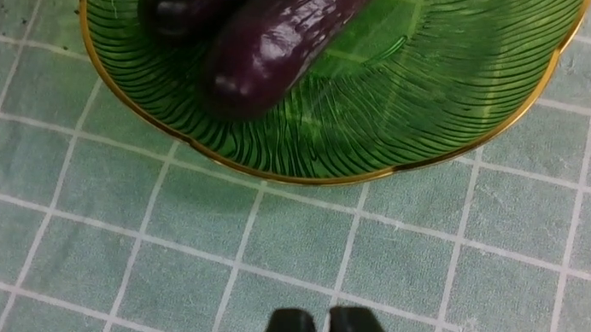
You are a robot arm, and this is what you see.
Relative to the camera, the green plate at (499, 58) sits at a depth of 14.9 in.
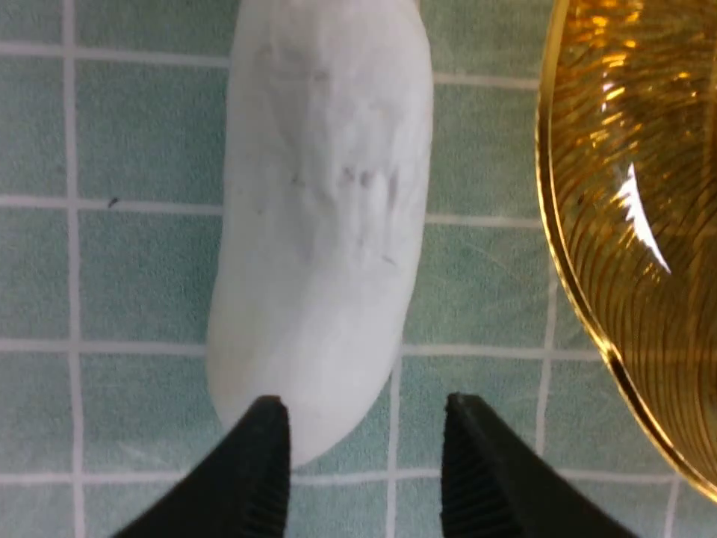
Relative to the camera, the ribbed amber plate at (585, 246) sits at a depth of 7.9 in.
